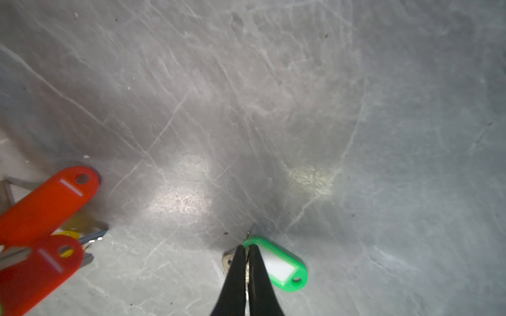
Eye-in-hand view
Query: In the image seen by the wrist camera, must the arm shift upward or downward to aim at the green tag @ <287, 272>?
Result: Down.
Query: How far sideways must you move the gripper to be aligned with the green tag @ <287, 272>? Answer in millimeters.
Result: Right: 27 mm.
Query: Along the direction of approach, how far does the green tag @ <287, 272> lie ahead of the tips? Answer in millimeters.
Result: 8 mm.
